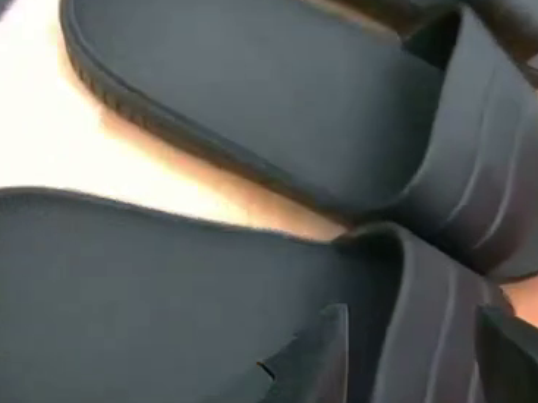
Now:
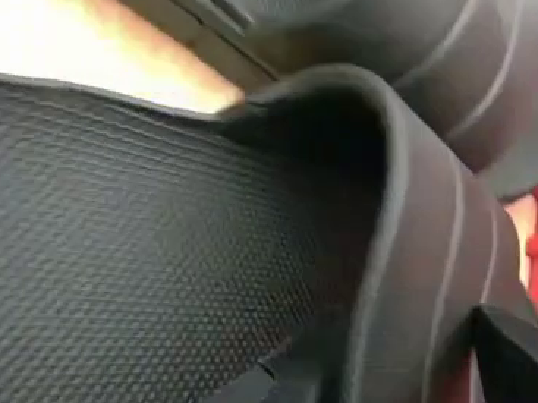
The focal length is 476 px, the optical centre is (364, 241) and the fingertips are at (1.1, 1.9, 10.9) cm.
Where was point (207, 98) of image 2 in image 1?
[330, 236]
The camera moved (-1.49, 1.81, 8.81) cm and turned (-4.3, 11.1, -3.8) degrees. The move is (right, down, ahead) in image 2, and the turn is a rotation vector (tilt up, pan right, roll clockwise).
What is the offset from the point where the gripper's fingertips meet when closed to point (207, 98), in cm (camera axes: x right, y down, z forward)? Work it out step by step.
Match in image 1: (330, 236)
Lens distortion: small
With the camera's turn undone = (330, 236) rotated by (4.3, -11.1, 3.8) degrees = (236, 194)
Disparity in y = 194 - 98 = 96 px
Pixels from centre = 194 - 241 = -47 px
Depth = (focal length * move down - pixels from centre * move ahead) / disparity = (476 * 1.81 - (-47) * 8.81) / 96 = (861.56 - (-414.07)) / 96 = 1275.63 / 96 = 13.3 cm
Right of the camera = (x - centre x) * depth / focal length = (207 - 364) * 13.3 / 476 = -4.4 cm
Down from the camera = (y - centre y) * depth / focal length = (98 - 241) * 13.3 / 476 = -4.0 cm
From the fingertips = (right, down, depth) - fingertips = (-4.4, -4.0, 13.3) - (1.1, 1.9, 10.9) = (-5.5, -5.9, 2.4) cm
Between the fingers? no
